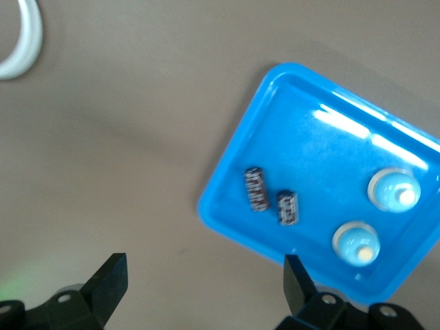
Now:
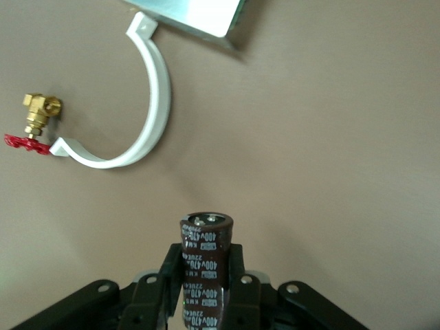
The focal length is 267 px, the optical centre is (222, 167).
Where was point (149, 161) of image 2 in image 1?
[39, 57]
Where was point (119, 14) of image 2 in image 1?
out of view
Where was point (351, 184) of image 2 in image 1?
[172, 15]
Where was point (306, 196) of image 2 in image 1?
[150, 35]
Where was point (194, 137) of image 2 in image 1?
[64, 24]
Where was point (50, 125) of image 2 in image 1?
out of view
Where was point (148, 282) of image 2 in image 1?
on the gripper
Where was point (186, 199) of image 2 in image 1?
[78, 74]
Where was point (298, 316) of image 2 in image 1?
on the gripper
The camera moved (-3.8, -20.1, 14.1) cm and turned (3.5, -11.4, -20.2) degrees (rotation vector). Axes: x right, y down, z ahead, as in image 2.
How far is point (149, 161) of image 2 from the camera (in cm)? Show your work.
In image 1: (39, 57)
Lens distortion: small
With the camera's turn undone = (39, 57) rotated by (-3.5, 11.4, 20.2) degrees = (150, 43)
Parallax in y = 43 - 161 = -118 px
Pixels from centre = 43 - 167 = -124 px
Depth = (focal length * move down - pixels from centre * move ahead) / parallax = (267 * (-20.1) - (-124) * 14.1) / (-118) = (-5366.7 - (-1748.4)) / (-118) = -3618.3 / (-118) = 30.7 cm
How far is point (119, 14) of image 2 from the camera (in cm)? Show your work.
In image 1: out of view, so can't triangulate
Depth by eye: about 29.5 cm
